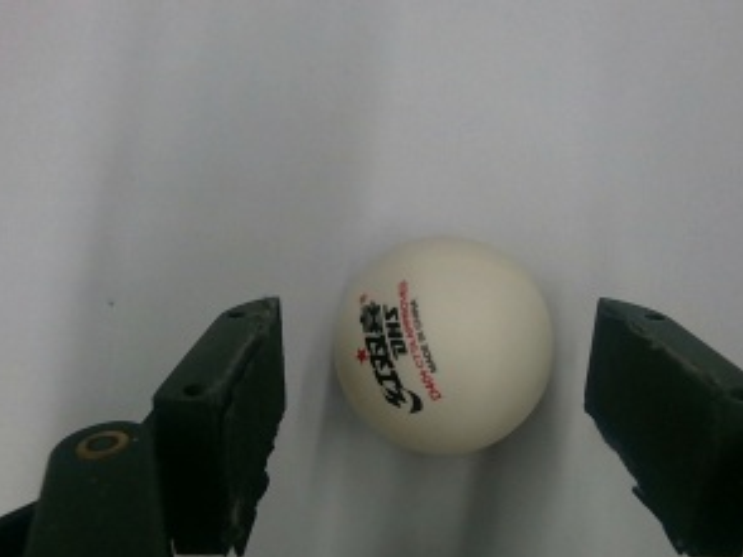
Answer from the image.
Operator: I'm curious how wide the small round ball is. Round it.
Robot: Approx. 4 centimetres
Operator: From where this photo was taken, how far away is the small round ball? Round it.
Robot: Approx. 8 centimetres
